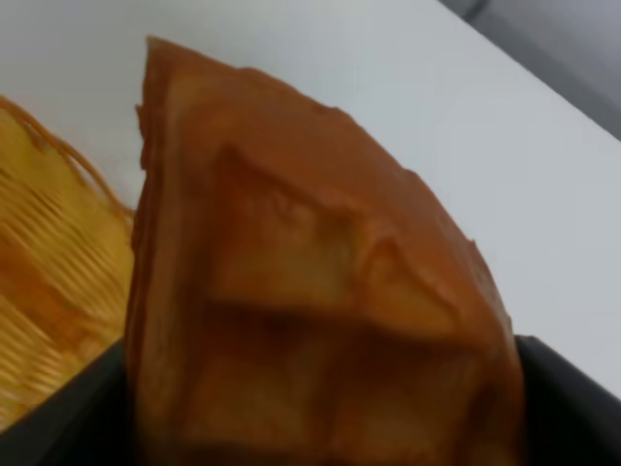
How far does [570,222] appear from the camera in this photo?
31.3 centimetres

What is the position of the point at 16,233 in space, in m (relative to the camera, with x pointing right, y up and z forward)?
(-0.121, 0.001, 0.244)

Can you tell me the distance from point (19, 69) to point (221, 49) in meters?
0.091

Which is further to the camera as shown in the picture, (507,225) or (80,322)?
(507,225)

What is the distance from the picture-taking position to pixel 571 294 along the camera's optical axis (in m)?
0.310

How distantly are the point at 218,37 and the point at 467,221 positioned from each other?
0.155 m

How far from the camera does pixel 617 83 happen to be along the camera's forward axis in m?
0.304

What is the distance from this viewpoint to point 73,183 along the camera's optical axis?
0.255 metres

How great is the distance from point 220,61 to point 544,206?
18.2cm

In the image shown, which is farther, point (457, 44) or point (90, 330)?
point (457, 44)

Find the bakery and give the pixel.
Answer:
(310, 292)

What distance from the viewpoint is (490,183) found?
30.7cm

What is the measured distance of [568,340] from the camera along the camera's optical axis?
308 millimetres

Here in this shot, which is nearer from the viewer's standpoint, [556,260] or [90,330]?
[90,330]

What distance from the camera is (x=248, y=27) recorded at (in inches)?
11.37

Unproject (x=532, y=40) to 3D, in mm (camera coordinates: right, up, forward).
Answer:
(115, 101, 304)

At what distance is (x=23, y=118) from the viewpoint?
0.255m
